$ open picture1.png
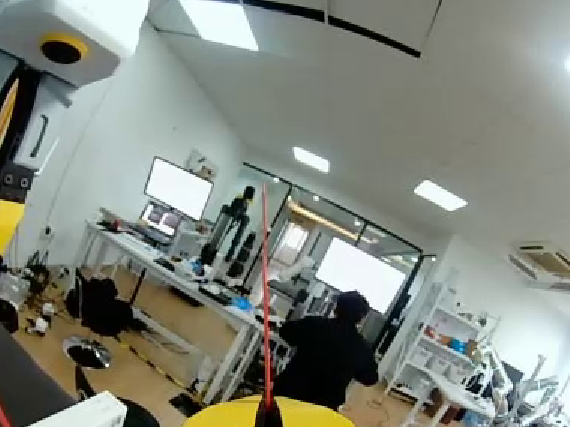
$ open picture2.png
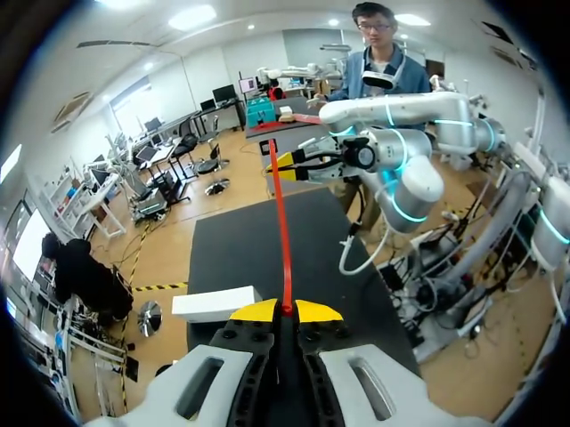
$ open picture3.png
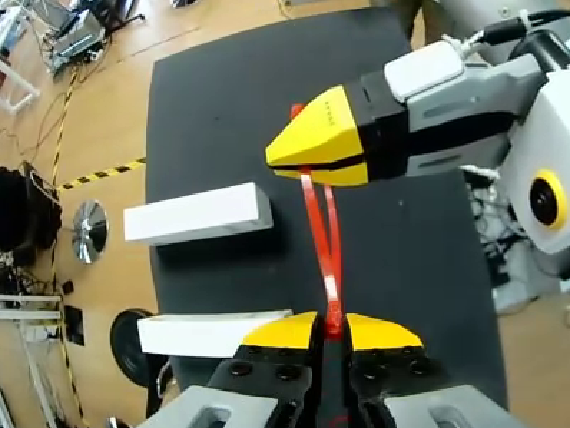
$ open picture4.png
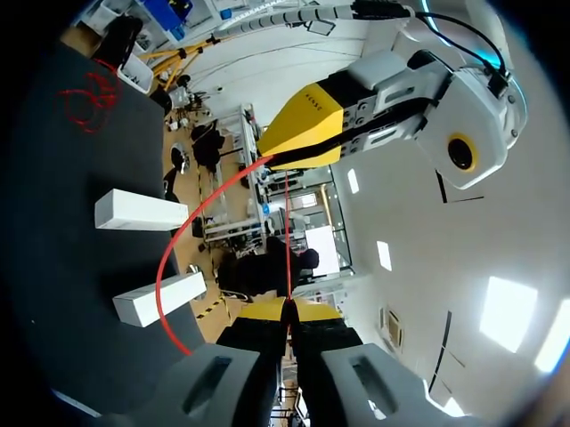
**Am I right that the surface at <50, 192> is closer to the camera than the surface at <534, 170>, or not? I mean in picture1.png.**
No

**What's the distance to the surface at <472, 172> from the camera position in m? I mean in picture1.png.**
Approximately 2.58 m.

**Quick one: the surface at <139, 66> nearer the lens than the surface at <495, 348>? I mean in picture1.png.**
Yes

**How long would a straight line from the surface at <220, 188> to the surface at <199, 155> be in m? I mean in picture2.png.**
It's about 1.69 m.

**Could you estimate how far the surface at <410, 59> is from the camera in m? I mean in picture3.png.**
It's roughly 0.10 m from the lens.

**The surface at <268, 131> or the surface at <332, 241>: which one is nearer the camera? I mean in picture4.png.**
The surface at <268, 131> is nearer.

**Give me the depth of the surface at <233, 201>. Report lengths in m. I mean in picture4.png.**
It's 3.33 m away.

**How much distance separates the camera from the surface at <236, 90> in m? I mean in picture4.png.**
It's 2.41 m away.

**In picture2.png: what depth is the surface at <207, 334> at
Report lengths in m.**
That's 0.50 m.

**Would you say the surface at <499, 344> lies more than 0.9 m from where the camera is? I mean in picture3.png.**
No

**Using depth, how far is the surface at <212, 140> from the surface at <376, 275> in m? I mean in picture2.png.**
Just about 2.75 m.

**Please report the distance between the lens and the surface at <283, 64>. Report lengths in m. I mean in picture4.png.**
About 2.03 m from the camera.

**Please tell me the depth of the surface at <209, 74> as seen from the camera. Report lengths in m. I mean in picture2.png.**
Around 3.42 m.

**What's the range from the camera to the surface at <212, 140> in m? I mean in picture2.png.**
2.46 m or so.

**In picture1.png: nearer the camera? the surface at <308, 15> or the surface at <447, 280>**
The surface at <308, 15> is nearer the lens.

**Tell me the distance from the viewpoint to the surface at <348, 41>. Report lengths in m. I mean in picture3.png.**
That's 0.65 m.

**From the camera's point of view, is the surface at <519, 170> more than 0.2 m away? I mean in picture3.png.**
No

